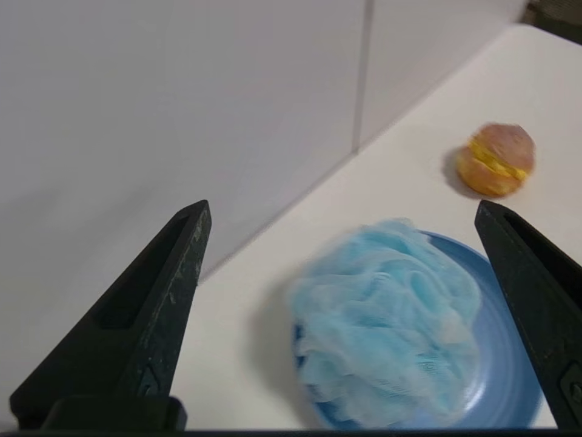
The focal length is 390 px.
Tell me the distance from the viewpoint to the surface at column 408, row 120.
Around 48.5 cm.

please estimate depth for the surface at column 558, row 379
That's 8.2 cm.

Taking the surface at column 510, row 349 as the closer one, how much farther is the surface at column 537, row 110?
Roughly 17.4 cm.

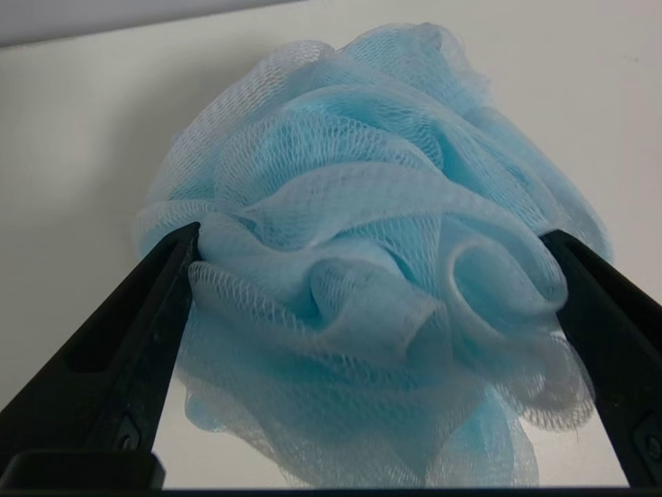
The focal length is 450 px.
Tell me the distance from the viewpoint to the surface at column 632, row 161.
Around 22.5 cm.

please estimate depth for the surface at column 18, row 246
That's 18.6 cm.

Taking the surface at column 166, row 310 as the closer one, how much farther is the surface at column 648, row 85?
Roughly 13.6 cm.

